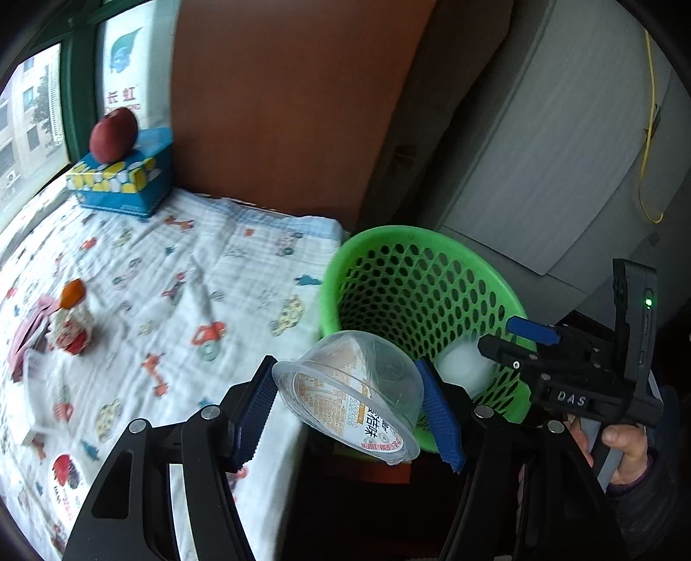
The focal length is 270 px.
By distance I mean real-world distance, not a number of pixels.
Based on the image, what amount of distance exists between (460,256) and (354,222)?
0.506 feet

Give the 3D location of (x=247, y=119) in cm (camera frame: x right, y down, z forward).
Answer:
(-11.9, -21.3, 25.8)

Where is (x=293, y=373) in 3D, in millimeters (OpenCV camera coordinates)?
(-21, 33, 105)

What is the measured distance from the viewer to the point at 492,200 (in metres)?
0.50

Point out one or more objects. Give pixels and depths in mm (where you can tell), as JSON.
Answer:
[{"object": "red apple", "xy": [113, 134]}, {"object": "blue tissue box", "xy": [125, 181]}, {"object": "green perforated basket", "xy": [432, 258], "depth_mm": 354}, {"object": "patterned blanket", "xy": [181, 275], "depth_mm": 269}, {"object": "small red-and-white wrapper", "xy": [71, 328]}, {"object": "clear plastic cup", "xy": [352, 392]}]

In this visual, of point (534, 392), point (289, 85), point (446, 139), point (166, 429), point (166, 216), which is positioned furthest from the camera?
point (446, 139)

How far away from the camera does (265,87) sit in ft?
0.74

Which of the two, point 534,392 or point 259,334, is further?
point 259,334

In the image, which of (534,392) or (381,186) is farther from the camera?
(381,186)

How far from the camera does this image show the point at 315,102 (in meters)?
0.24

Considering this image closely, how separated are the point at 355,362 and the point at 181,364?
197 mm

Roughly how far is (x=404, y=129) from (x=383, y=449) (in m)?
0.61

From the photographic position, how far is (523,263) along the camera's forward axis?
1.986 feet

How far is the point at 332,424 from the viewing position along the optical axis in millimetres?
118

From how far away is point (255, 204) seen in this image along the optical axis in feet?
1.18

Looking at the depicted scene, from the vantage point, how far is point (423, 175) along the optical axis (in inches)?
25.90

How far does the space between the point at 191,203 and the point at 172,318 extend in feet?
0.64

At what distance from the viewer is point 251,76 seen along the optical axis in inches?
8.39
